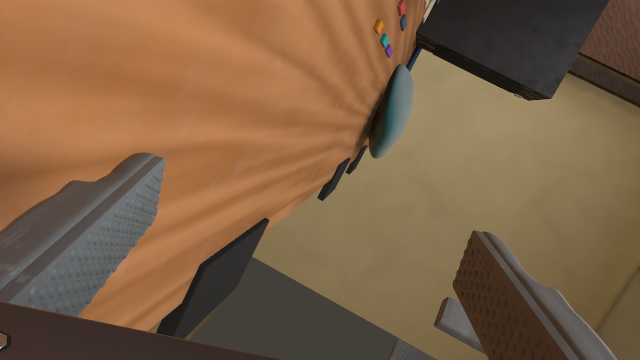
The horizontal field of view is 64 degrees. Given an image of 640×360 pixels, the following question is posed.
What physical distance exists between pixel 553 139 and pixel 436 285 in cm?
152.5

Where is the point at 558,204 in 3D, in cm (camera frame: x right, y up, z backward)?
(191.6, -19.7, -414.1)

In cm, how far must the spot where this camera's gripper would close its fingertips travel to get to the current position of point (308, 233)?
438.6

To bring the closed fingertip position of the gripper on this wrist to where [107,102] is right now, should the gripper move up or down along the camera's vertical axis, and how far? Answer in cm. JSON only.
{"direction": "up", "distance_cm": 5.0}

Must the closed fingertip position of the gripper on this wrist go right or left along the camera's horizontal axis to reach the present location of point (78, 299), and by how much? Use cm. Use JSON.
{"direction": "left", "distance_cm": 5.4}

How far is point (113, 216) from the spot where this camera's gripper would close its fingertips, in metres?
0.073

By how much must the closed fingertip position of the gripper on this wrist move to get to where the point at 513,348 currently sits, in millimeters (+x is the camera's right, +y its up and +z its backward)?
(54, -29, 47)

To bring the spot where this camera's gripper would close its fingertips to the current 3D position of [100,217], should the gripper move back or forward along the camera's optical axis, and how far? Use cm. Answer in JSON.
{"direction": "back", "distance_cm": 6.1}

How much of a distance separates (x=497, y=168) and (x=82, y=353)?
438.0 cm

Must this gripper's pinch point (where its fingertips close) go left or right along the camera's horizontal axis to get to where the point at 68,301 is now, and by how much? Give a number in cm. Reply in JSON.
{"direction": "left", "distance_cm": 5.4}

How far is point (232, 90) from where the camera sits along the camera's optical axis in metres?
0.364

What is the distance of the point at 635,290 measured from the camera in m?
3.976

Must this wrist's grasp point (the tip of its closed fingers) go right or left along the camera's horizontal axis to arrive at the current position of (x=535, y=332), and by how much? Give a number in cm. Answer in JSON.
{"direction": "right", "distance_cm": 5.6}

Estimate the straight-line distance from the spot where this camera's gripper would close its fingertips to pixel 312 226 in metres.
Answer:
4.364

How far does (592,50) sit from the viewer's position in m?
3.768

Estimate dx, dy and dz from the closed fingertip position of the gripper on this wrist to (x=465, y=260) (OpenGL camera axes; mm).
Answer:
(54, -13, -1)

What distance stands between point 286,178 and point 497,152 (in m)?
3.722

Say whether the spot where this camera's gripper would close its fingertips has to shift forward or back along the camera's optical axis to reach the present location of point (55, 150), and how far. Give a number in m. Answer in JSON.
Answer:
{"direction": "forward", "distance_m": 0.023}

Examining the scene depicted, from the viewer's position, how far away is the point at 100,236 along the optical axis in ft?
0.410

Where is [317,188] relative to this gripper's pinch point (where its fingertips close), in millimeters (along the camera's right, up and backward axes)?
(-4, -5, -1089)
